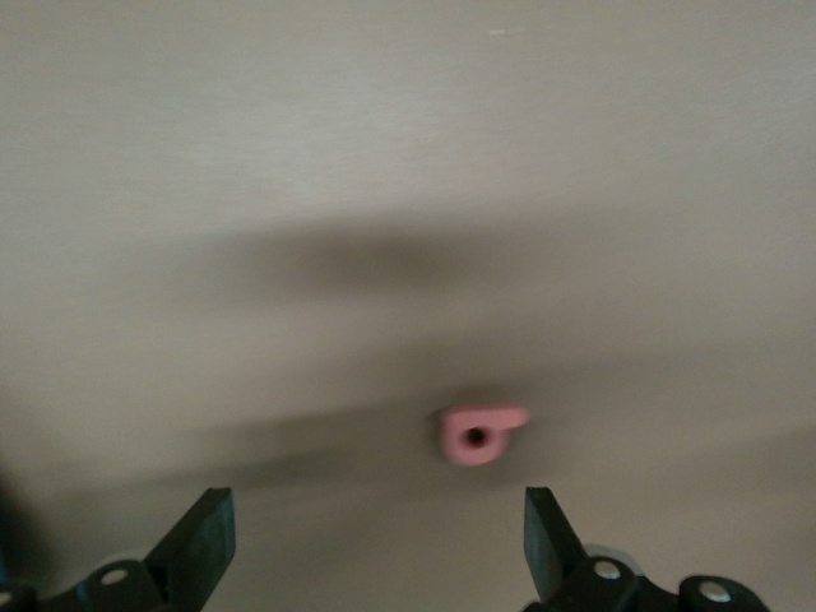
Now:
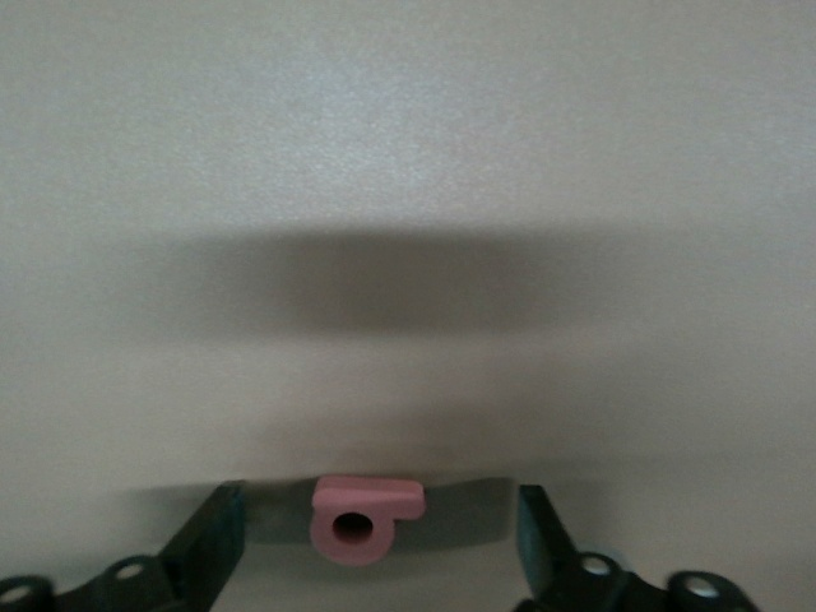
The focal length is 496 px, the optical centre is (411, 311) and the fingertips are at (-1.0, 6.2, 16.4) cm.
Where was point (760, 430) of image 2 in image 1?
[752, 334]
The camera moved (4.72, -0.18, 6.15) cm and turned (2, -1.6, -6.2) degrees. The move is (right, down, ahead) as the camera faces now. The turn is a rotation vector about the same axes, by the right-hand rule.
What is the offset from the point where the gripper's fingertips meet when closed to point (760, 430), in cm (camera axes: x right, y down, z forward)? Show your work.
In image 1: (752, 334)
Lens distortion: small
With the camera's turn undone = (752, 334) rotated by (-2, 1.6, 6.2) degrees = (768, 390)
Disparity in y = 390 - 430 = -40 px
Pixels from centre = 390 - 311 = 79 px
Depth = (focal length * move down - pixels from centre * move ahead) / disparity = (496 * (-0.18) - 79 * 6.15) / (-40) = (-89.28 - 485.85) / (-40) = -575.13 / (-40) = 14.4 cm
Right of the camera ≈ 10.3 cm
Down from the camera ≈ 3.5 cm
Offset = (right, down, depth) - fingertips = (10.3, 3.5, 14.4) - (-1.0, 6.2, 16.4) = (11.3, -2.7, -2.0) cm
Would the fingertips close on that exact spot? no
